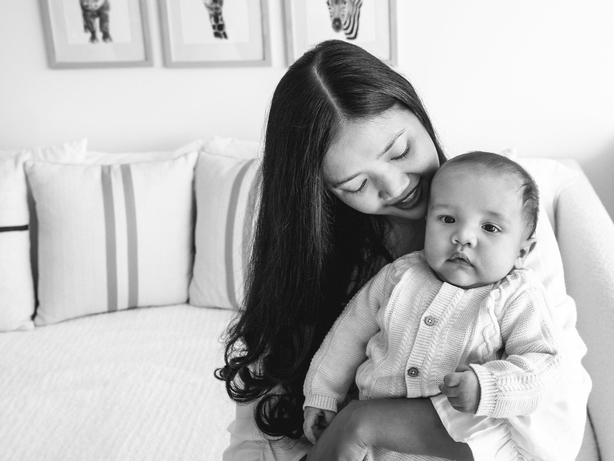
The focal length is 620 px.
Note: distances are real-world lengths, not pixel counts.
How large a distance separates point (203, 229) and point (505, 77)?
1.28 m

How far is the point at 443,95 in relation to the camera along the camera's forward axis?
7.93ft

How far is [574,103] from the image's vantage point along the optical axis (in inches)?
91.9

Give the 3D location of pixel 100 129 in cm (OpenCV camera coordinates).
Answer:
(-90, -44, 268)

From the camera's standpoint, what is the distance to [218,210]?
2218 millimetres

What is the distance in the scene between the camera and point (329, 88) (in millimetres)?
1004

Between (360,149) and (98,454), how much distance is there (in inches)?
45.1

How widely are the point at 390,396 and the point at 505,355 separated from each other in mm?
184

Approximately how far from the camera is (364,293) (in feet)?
3.46

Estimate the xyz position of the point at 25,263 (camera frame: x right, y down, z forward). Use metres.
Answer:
(-1.06, 0.12, 2.29)

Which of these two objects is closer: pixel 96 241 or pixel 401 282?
pixel 401 282

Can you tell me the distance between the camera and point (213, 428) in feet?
5.59

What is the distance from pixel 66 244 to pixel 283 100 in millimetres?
1484

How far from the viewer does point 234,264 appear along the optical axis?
2.22 metres

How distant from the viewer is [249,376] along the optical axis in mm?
1171

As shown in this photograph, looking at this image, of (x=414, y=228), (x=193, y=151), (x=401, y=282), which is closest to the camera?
(x=401, y=282)

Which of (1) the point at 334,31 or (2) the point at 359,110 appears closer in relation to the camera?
(2) the point at 359,110

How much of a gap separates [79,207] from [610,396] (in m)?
1.79

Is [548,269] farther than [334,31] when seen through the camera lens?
No

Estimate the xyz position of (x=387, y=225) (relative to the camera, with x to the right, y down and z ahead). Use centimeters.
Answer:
(15, -1, 119)

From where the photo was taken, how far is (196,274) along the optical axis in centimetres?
228

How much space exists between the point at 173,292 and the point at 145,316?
135mm

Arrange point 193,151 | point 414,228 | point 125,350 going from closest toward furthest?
point 414,228, point 125,350, point 193,151
